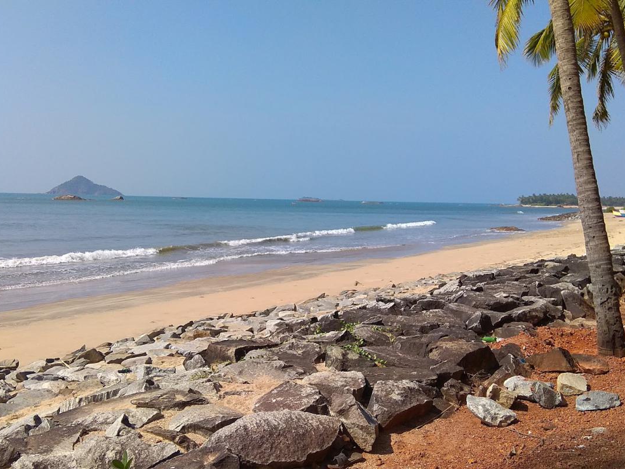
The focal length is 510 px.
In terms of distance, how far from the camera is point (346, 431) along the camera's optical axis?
3705 millimetres

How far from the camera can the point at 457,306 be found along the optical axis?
7473 millimetres

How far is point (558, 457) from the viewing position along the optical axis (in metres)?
3.44

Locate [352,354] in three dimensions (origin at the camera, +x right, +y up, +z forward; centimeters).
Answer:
(41, -121, 514)

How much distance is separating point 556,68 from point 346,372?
43.1 feet

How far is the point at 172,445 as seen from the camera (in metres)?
3.33

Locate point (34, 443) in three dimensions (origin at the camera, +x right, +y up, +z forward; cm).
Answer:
(-187, -141, 341)

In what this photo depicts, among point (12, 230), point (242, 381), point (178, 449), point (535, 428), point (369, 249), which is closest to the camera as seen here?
point (178, 449)

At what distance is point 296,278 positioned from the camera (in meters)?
16.7

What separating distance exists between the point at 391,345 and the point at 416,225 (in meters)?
49.2

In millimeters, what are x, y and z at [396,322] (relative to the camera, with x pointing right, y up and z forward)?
(1117, -1170, 6805)

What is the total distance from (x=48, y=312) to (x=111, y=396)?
8003mm

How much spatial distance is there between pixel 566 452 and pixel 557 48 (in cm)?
419

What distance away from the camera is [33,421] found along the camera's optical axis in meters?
3.99

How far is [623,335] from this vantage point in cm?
549

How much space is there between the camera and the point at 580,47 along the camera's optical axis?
1369 cm

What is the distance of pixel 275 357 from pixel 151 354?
2.54 meters

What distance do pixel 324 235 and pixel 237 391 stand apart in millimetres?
33660

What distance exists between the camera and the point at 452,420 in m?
4.16

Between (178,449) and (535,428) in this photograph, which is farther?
(535,428)

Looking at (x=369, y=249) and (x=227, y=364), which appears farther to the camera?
(x=369, y=249)

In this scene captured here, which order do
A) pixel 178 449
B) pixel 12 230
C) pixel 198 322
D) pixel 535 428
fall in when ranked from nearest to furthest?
pixel 178 449
pixel 535 428
pixel 198 322
pixel 12 230

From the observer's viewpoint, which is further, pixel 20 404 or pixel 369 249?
pixel 369 249
